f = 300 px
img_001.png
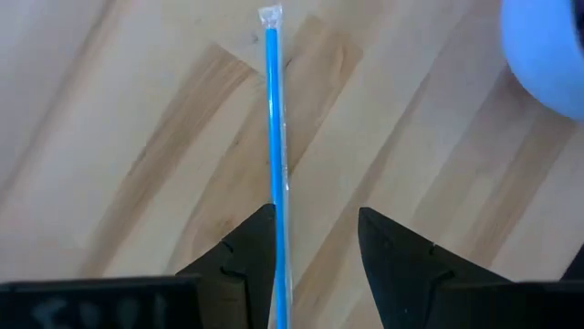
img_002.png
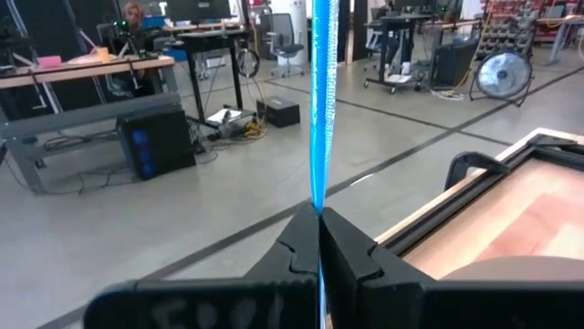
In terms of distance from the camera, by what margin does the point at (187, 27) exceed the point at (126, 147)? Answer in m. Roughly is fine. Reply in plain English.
Estimated 0.85 m.
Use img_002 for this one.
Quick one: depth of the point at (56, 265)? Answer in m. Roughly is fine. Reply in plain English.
The camera is 1.54 m from the point at (56, 265).
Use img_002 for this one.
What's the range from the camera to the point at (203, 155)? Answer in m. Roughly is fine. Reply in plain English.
2.64 m from the camera.
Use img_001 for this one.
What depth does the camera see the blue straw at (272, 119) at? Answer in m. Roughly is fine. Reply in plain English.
Estimated at 0.19 m.
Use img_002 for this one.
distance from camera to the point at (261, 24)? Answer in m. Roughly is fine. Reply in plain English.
I'd estimate 5.33 m.
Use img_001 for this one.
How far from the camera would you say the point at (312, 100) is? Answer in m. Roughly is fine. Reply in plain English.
About 0.19 m from the camera.
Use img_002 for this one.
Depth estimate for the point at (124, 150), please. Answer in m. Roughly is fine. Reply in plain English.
I'd say 2.21 m.
